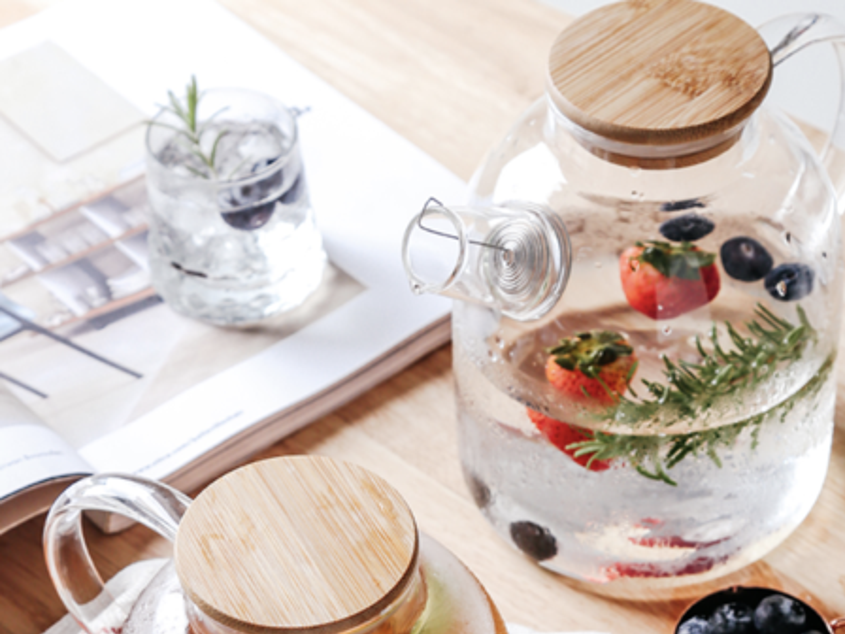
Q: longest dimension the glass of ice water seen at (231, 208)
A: ~10.7 centimetres
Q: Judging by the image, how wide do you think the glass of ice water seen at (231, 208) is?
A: ~7.2 centimetres
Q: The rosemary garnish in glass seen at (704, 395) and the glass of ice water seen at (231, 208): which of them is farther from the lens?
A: the glass of ice water
